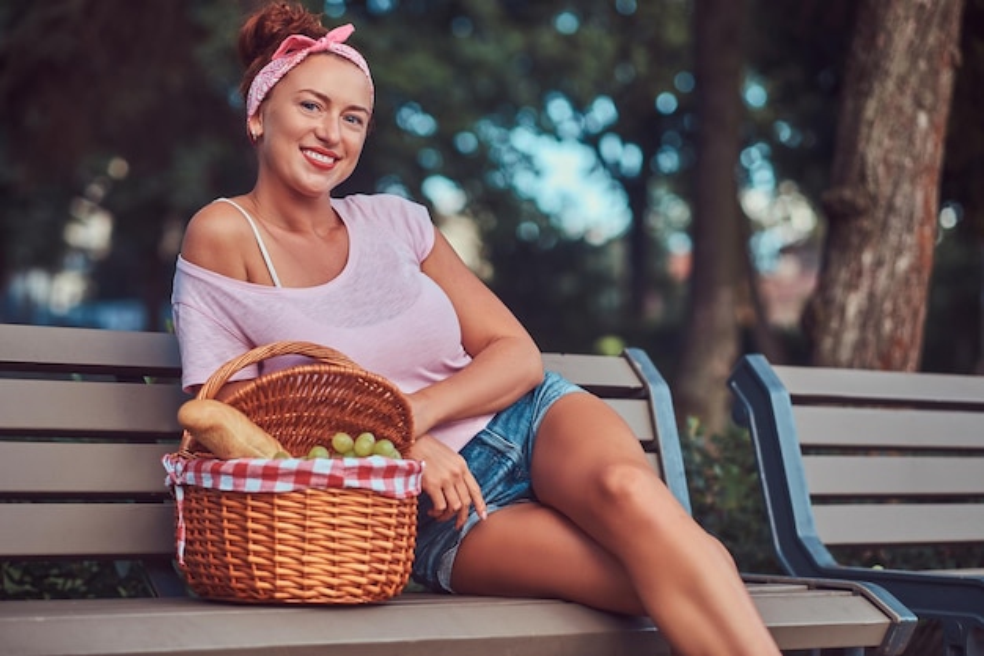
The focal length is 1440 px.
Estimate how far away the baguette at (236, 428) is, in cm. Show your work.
Edges: (191, 399), (271, 458)
Physical size ≈ 17.8 cm
Apparent size = √((271 − 191)² + (458 − 399)²) = 99 px
Depth = focal length × physical size ÷ apparent size = 1440 × 17.8 ÷ 99 = 258.9 cm
